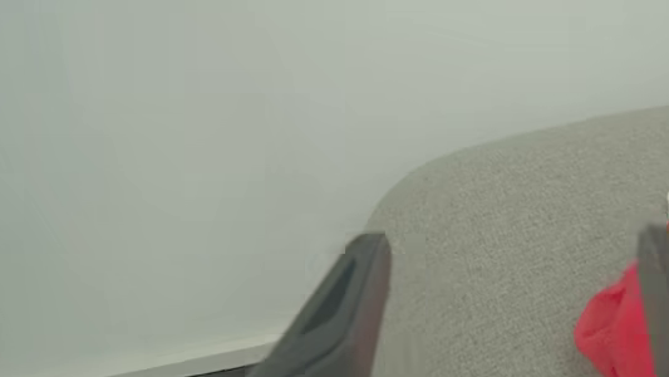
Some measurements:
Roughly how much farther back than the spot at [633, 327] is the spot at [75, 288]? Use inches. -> ~18.7 inches
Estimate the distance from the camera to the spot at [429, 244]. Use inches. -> ~13.7 inches
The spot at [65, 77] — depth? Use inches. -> ~21.4 inches
